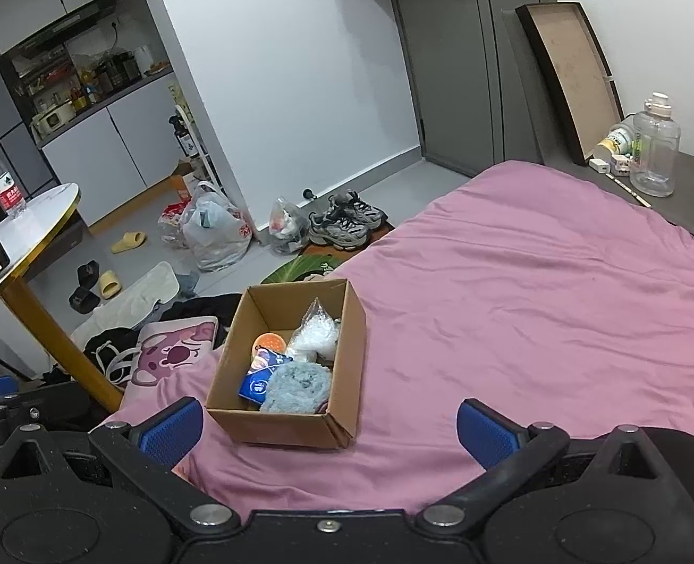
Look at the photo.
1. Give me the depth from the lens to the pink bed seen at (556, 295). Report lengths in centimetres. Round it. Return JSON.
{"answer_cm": 51}
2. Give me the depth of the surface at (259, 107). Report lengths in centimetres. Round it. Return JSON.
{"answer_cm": 133}
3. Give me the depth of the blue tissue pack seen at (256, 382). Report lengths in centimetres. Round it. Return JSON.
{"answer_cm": 48}
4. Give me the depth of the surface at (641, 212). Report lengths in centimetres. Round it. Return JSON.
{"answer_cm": 58}
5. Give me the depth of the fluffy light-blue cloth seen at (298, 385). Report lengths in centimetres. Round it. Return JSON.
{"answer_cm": 44}
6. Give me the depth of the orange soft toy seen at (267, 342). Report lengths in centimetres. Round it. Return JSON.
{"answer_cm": 53}
